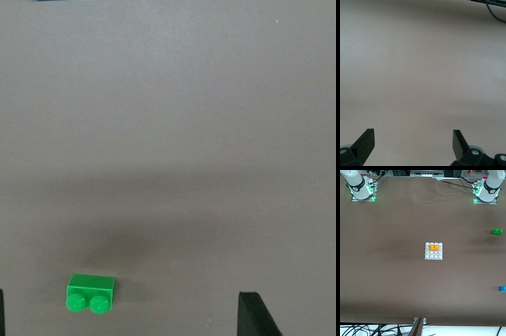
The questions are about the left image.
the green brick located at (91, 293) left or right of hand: left
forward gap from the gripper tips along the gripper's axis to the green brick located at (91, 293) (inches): 14.1
